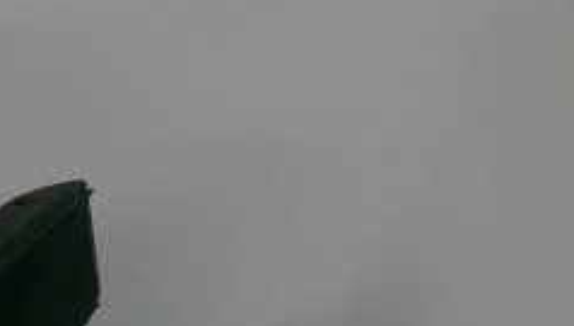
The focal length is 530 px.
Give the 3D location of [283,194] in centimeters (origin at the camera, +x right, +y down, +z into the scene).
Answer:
(-0.1, 1.1, 18.7)

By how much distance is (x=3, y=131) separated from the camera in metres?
0.209

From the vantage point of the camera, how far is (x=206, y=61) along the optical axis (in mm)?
242

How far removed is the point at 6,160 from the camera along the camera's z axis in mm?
198

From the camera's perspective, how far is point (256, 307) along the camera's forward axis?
156 millimetres

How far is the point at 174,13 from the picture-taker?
270mm

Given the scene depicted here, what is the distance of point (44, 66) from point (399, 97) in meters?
0.160

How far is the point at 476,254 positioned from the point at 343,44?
0.408ft

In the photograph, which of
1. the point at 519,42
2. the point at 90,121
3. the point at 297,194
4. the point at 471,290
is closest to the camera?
the point at 471,290

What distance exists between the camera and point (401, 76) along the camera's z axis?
9.23 inches

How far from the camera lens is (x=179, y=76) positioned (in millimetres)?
234

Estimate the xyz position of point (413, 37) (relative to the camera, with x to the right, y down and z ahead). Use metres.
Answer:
(0.062, -0.061, 0.256)

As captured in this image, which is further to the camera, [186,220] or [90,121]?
[90,121]

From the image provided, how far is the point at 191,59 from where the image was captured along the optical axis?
0.797 feet

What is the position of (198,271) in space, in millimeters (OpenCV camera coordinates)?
(-28, 34, 165)

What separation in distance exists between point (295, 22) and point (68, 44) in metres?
0.110

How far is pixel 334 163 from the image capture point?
19.7cm

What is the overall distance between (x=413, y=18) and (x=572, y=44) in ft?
0.256

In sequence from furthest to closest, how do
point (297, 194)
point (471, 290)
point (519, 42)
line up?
point (519, 42), point (297, 194), point (471, 290)

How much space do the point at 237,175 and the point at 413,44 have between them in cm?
11.6

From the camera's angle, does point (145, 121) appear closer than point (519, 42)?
Yes

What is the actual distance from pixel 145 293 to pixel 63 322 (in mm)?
81
